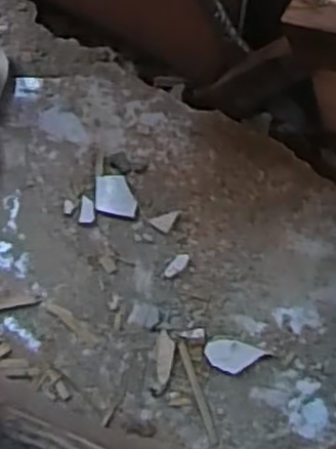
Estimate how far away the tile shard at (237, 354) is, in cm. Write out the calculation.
Edges: (203, 350), (271, 355)
Physical size ≈ 6.0 cm
Size in the image = √((271 − 203)² + (355 − 350)²) = 68 px
Focal length ≈ 710 px
Depth = focal length × physical size / size in the image = 710 × 6.0 / 68 = 62.6 cm
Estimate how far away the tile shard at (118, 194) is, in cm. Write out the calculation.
Edges: (116, 174), (116, 216)
Physical size ≈ 4.0 cm
Size in the image = 216 − 174 = 42 px
Depth = focal length × physical size / size in the image = 710 × 4.0 / 42 = 67.6 cm
